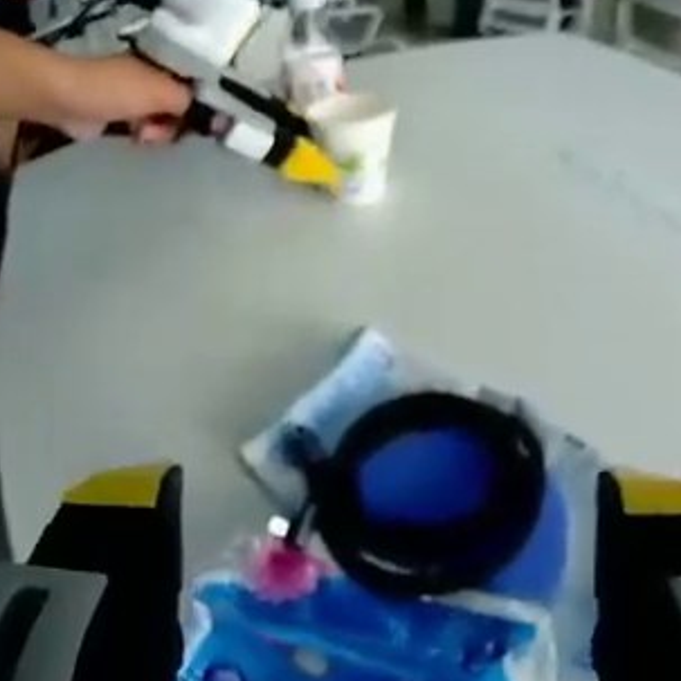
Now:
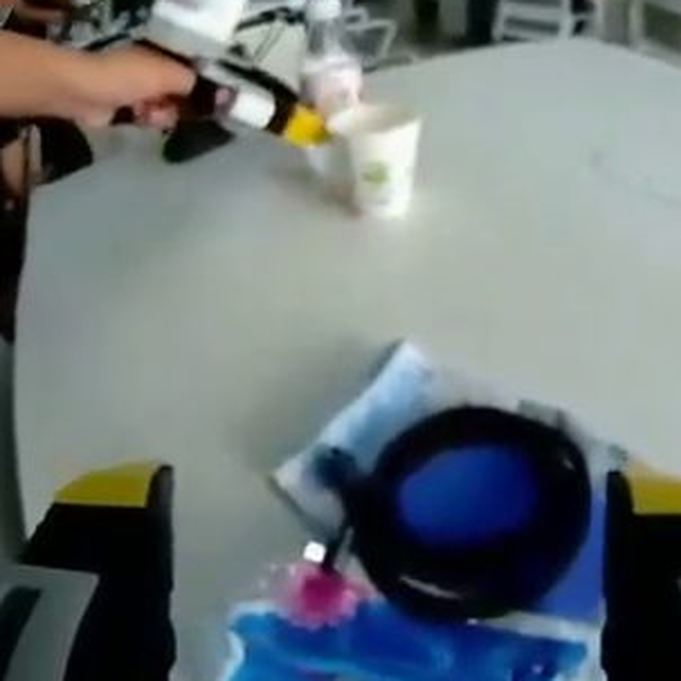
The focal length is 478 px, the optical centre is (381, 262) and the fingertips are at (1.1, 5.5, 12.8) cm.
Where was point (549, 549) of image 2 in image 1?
[502, 531]
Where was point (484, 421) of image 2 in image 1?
[444, 406]
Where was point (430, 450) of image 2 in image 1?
[391, 432]
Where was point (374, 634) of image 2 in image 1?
[334, 608]
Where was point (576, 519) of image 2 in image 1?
[530, 504]
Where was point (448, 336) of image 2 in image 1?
[411, 322]
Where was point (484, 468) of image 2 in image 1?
[443, 451]
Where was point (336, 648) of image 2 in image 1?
[298, 620]
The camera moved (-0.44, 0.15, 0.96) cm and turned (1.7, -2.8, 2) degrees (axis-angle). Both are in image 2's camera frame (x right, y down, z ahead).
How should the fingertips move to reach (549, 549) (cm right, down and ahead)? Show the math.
In image 1: (502, 531)
Lens distortion: too large to triangulate
Depth ≈ 16.1 cm
Right of the camera ≈ 6.9 cm
Down from the camera ≈ 11.7 cm
Offset = (right, down, depth) − fingertips = (6.9, 11.7, 16.1) − (1.1, 5.5, 12.8) = (5.8, 6.2, 3.3) cm
Would the fingertips close on that exact spot? no
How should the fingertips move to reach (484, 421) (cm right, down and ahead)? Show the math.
In image 1: (444, 406)
Lens distortion: too large to triangulate
Depth ≈ 22.5 cm
Right of the camera ≈ 5.1 cm
Down from the camera ≈ 7.9 cm
Offset = (right, down, depth) − fingertips = (5.1, 7.9, 22.5) − (1.1, 5.5, 12.8) = (4.0, 2.4, 9.7) cm
Would the fingertips close on that exact spot? no
